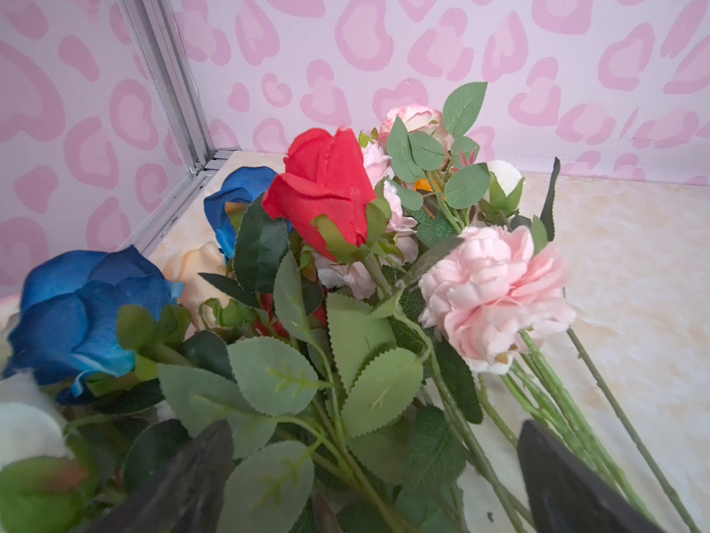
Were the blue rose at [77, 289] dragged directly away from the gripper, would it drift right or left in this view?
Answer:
left
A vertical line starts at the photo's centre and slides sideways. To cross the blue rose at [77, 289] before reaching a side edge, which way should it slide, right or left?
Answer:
left
